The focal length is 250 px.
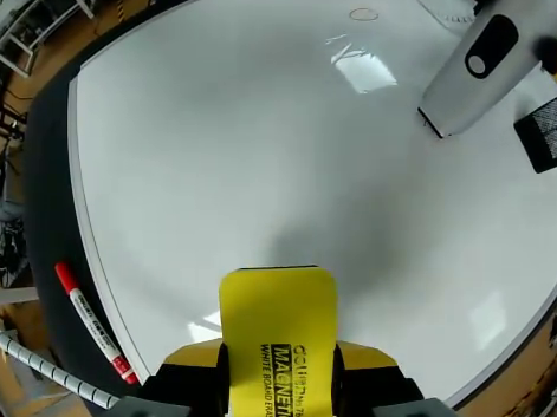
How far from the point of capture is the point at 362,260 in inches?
6.90

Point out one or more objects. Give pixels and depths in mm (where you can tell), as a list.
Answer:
- eraser [279,356]: 85 mm
- probe [492,47]

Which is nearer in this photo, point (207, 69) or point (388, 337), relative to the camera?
point (388, 337)

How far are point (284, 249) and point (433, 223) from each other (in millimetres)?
126

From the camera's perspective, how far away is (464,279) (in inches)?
6.60

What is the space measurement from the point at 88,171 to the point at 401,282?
312 millimetres

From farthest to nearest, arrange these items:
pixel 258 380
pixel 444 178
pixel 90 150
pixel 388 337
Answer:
pixel 90 150, pixel 444 178, pixel 388 337, pixel 258 380

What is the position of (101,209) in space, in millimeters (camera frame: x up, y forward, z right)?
(4, 194, -168)

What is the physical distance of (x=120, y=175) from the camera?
0.199 m

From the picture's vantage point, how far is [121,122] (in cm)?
21.1

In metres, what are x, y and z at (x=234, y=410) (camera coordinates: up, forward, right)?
(-0.087, 0.080, -0.020)

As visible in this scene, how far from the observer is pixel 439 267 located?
0.561ft

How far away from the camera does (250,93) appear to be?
207 mm

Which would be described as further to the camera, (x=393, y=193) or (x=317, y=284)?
(x=393, y=193)

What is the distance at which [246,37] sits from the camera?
8.82 inches

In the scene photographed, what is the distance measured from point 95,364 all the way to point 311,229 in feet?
0.850

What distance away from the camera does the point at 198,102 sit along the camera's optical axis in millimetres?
208

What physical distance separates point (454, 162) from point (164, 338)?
0.300 meters
